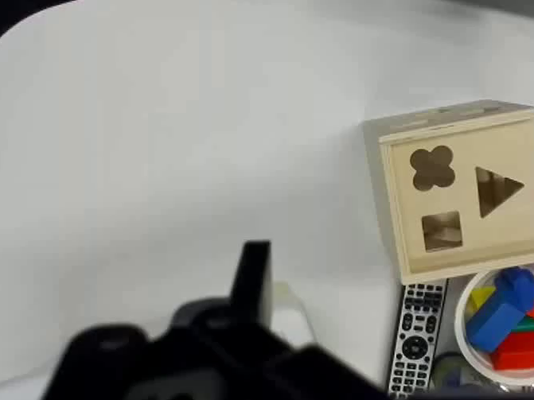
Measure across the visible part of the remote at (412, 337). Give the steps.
Physical span ≈ 5.0 cm
Edge pixels: (395, 335), (436, 342)
Span in pixels = √((436 − 395)² + (342 − 335)²) = 42 px
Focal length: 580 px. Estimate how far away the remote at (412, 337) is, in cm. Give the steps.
Depth = focal length × physical span ÷ span in pixels = 580 × 5.0 ÷ 42 = 69.0 cm
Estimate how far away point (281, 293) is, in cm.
68.0
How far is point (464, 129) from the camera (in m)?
0.528
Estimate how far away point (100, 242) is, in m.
0.662
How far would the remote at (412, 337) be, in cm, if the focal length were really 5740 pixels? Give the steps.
Depth = focal length × physical span ÷ span in pixels = 5740 × 5.0 ÷ 42 = 683.3 cm
